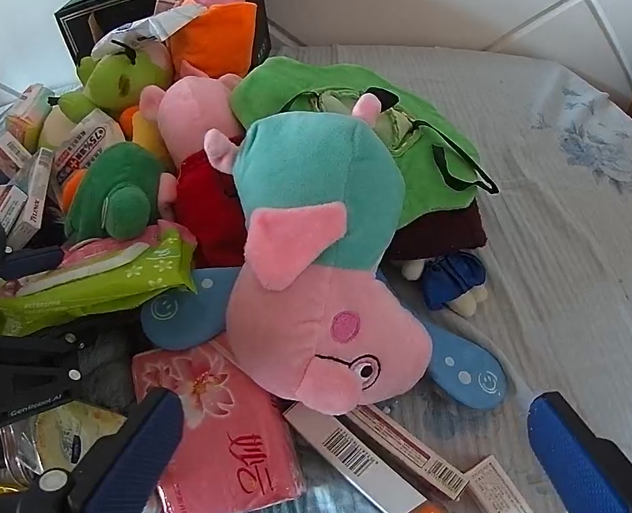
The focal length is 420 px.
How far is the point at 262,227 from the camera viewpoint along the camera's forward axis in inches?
8.59

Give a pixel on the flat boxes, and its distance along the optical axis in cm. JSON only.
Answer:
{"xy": [375, 480], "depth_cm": 22.5}

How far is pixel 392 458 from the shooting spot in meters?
0.24

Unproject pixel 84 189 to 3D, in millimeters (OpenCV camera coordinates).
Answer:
(-185, -54, 292)

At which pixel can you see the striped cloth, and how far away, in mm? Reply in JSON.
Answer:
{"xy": [622, 303], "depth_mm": 308}

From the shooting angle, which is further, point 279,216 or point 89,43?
point 89,43

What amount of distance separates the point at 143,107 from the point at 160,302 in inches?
7.50

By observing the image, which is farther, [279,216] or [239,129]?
[239,129]

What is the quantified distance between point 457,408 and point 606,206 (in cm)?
28.7

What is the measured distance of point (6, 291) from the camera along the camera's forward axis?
0.23 metres

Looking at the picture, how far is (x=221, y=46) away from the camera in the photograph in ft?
1.24

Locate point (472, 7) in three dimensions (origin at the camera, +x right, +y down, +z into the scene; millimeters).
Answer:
(229, -387, 520)

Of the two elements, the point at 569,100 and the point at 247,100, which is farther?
the point at 569,100

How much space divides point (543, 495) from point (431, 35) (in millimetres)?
628

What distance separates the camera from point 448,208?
0.998ft

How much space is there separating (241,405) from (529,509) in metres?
0.21

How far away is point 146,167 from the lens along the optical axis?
31.4cm

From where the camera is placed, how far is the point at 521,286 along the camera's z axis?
0.33 meters

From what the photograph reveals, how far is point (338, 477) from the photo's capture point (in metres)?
0.26
